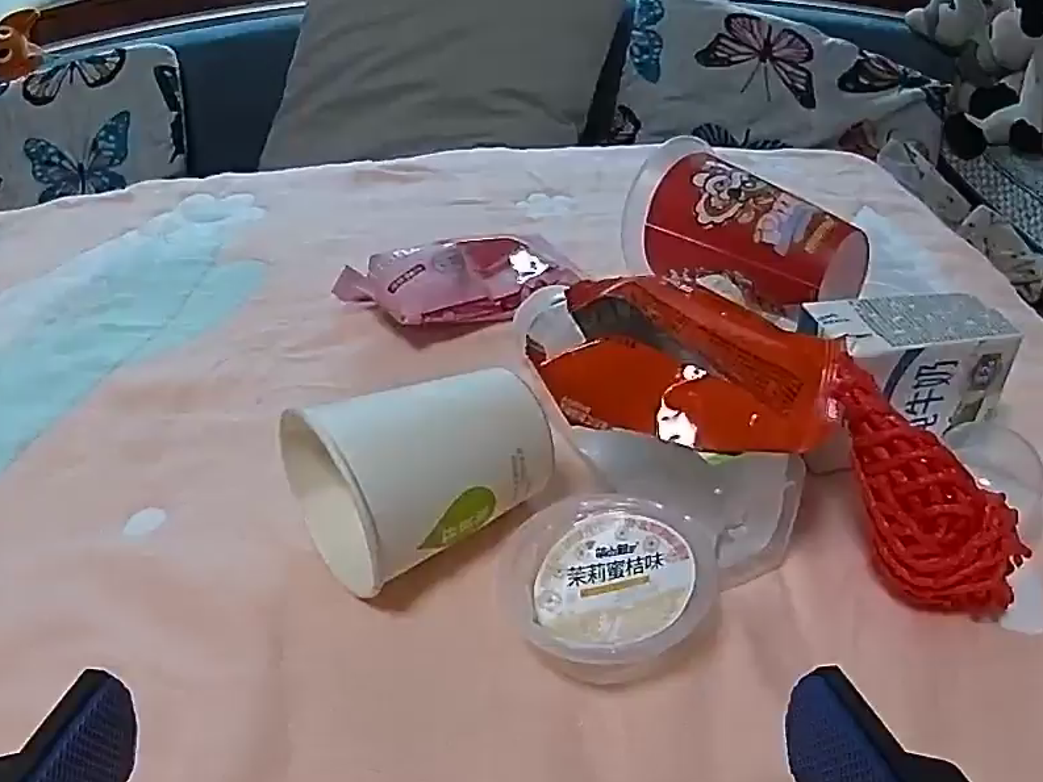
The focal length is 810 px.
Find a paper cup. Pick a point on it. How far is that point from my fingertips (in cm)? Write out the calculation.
Where the fingertips would meet: pixel (452, 659), depth ≈ 13.1 cm
Paper cup: pixel (393, 476), depth ≈ 26.2 cm
Ahead = object depth - fingertip depth = 26.2 - 13.1 = 13.1 cm
Right of the fingertips ≈ -1.9 cm
Down from the fingertips ≈ -2.6 cm
Distance = √(ahead² + right² + down²) = √(13.1² + (-1.9)² + (-2.6)²) = 13.5 cm
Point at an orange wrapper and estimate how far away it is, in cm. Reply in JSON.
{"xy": [679, 364], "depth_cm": 26.6}
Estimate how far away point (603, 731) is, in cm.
23.8
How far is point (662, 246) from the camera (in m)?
0.406
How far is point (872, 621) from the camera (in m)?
0.261
